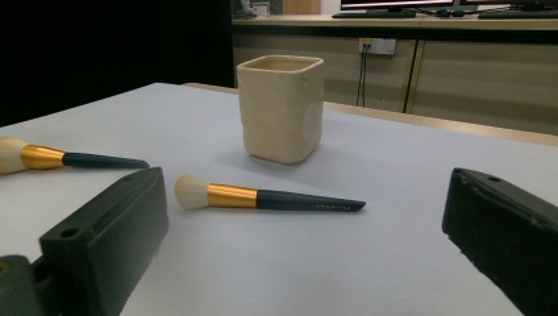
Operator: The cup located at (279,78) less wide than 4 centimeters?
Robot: Nope
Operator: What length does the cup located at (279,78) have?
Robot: Looks like 13.5 centimeters.
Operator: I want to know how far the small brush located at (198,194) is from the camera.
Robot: The camera is 26.1 centimeters from the small brush located at (198,194).
